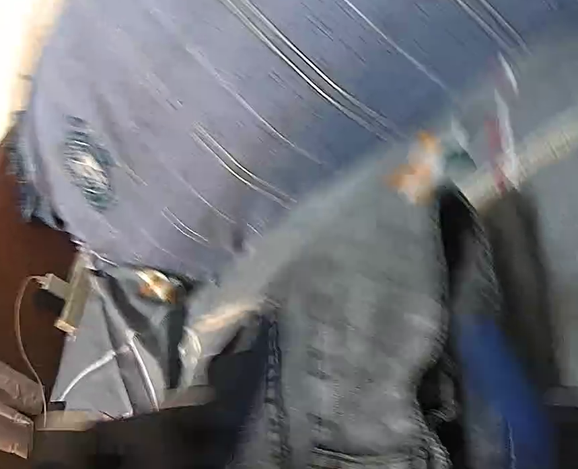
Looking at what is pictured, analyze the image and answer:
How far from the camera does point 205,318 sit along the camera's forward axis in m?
0.574

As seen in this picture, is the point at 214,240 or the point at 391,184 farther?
the point at 214,240

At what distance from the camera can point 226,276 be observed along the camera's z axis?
1.902 ft

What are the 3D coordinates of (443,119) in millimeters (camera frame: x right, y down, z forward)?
(139, -106, 350)

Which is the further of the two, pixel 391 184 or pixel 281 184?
pixel 281 184

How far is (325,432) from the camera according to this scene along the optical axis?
19.3 centimetres

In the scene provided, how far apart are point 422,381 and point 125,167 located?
0.499 m

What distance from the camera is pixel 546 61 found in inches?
10.50

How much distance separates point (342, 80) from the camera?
0.361m

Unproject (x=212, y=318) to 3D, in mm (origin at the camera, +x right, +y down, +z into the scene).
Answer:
(-107, 114, 558)

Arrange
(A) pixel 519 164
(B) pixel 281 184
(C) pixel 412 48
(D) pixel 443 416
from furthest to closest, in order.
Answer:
(B) pixel 281 184 > (C) pixel 412 48 > (A) pixel 519 164 > (D) pixel 443 416

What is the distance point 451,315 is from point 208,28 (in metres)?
0.351

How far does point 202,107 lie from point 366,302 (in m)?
0.322

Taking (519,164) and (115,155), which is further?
(115,155)

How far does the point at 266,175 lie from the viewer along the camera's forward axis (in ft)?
1.520

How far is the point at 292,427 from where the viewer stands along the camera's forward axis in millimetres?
207

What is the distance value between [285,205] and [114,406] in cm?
39.8

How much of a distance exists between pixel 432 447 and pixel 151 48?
0.453m

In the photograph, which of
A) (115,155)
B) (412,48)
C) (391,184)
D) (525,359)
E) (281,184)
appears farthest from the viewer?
(115,155)

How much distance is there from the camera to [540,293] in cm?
19.0

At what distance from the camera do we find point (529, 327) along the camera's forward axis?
0.188 m

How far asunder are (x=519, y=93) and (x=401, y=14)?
119 millimetres

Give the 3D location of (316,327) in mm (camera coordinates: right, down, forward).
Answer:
(14, 49, 216)
